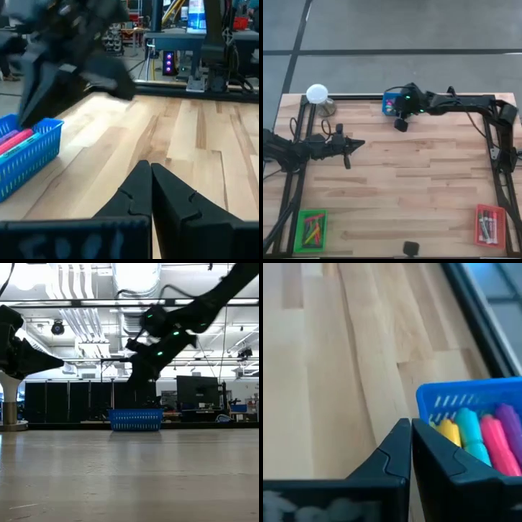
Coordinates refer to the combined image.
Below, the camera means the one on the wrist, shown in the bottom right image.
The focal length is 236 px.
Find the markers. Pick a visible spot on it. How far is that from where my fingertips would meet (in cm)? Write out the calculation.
Where the fingertips would meet: pixel (415, 430), depth ~ 10.9 cm
Markers: pixel (491, 439), depth ~ 17.0 cm
Forward = object depth - fingertip depth = 17.0 - 10.9 = 6.1 cm
Right of the fingertips ~ 6.1 cm
Down from the fingertips ~ 1.7 cm
Distance = sqrt(forward**2 + right**2 + down**2) = sqrt(6.1**2 + 6.1**2 + 1.7**2) = 8.8 cm
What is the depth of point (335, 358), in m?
0.229
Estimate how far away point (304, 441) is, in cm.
19.1
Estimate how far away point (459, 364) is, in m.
0.244
